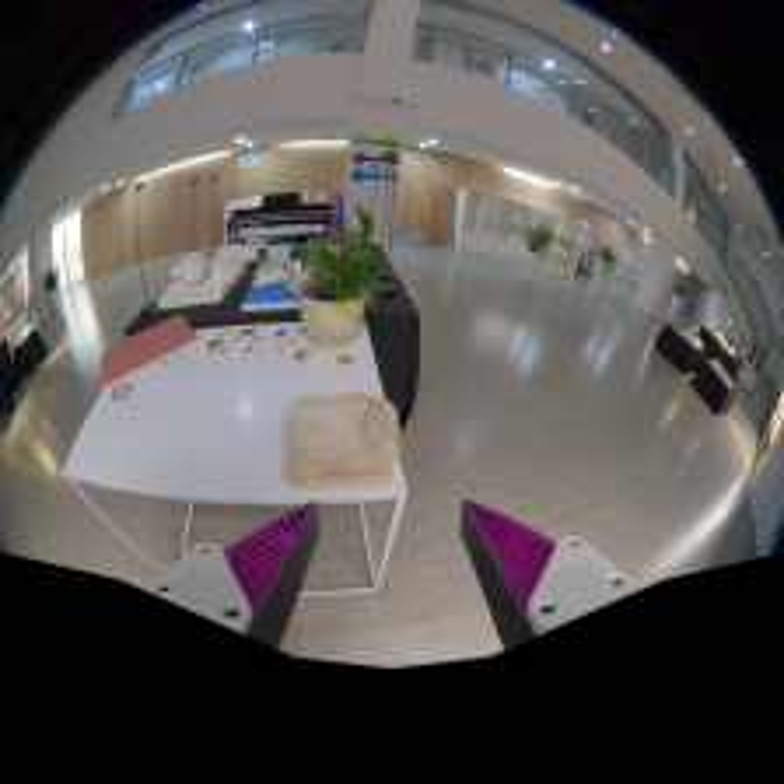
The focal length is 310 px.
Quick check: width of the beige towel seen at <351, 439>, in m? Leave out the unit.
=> 0.200
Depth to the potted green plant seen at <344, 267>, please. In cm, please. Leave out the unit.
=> 68.3
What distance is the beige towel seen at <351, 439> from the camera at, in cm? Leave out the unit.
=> 55.1
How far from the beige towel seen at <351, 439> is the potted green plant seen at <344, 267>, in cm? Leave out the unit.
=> 40.5
